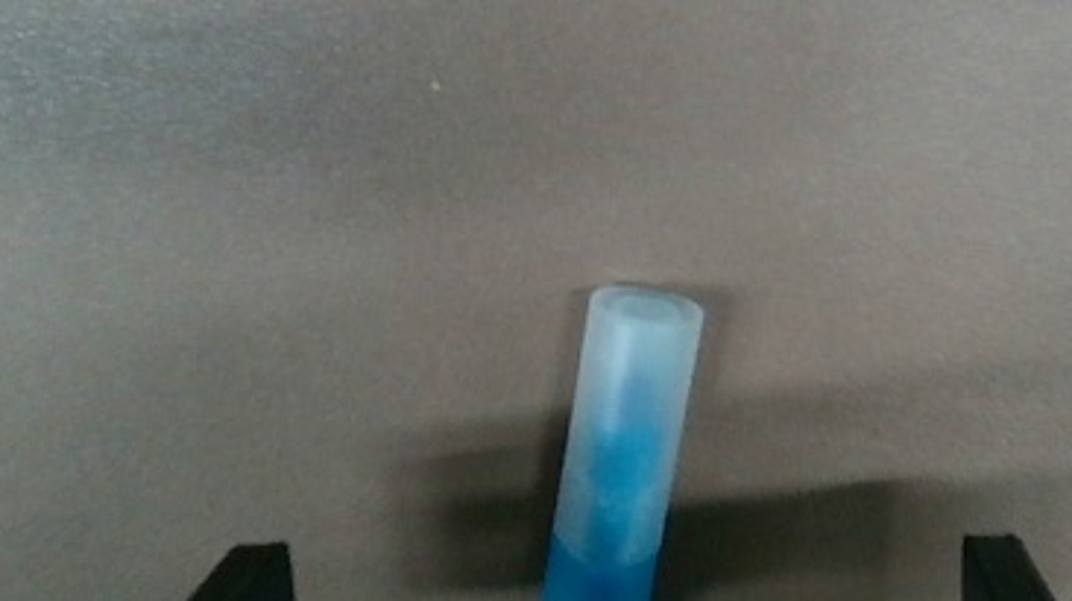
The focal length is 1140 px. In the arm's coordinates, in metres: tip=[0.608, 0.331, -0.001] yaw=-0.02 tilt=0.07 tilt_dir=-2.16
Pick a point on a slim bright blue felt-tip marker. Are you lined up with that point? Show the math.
Slim bright blue felt-tip marker: pixel (601, 584)
Spot straight below the gripper: (629, 558)
Gap right in the image: about -0.002 m
Gap up in the image: about 0.004 m
Image right, in the arm's axes = (cos(yaw), sin(yaw)) = (cos(-0.02), sin(-0.02)) = (1.000, -0.020)
Image up, in the arm's axes = (-sin(yaw), cos(yaw)) = (0.020, 1.000)
Move = gap right * image right + gap up * image up = -0.002 * (1.000, -0.020) + 0.004 * (0.020, 1.000) = (-0.002, 0.004) m
New position = tip + move = (0.608, 0.331) + (-0.002, 0.004) = (0.606, 0.335) m
Distance to move = sqrt((-0.002)^2 + 0.004^2) = 0.004 m
Lined up (within 0.02 m)? 0.004 < 0.02, so yes
